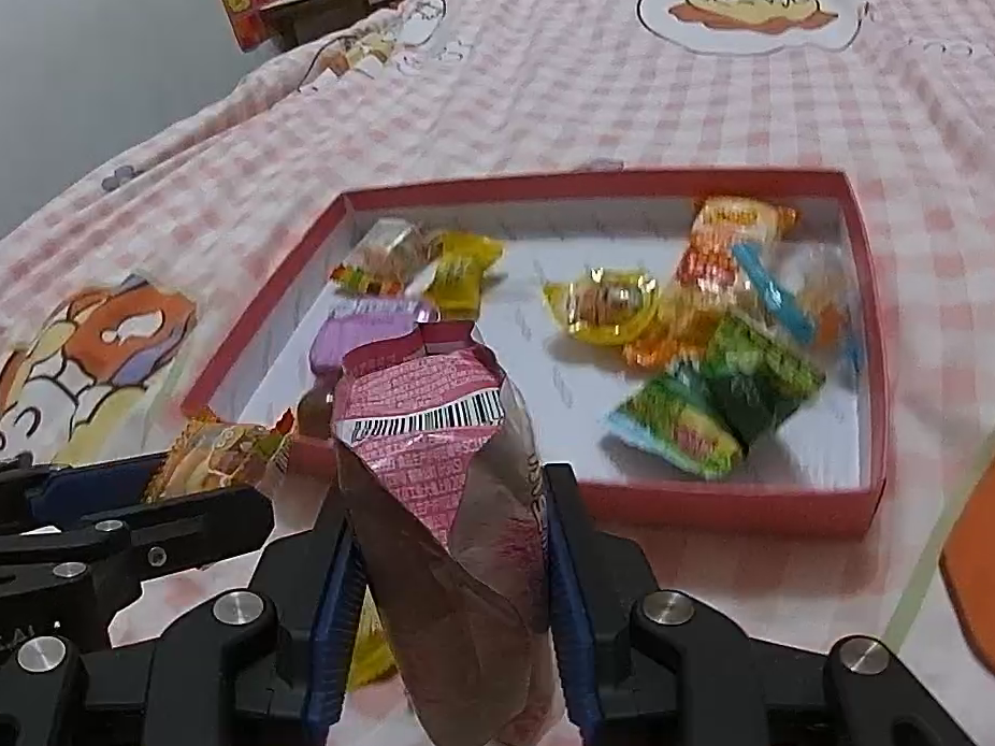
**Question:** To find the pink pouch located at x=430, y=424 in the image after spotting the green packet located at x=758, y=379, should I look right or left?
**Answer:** left

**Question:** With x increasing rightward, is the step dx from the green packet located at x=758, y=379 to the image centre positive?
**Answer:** no

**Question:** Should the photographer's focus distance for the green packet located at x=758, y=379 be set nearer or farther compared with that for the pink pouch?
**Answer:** farther

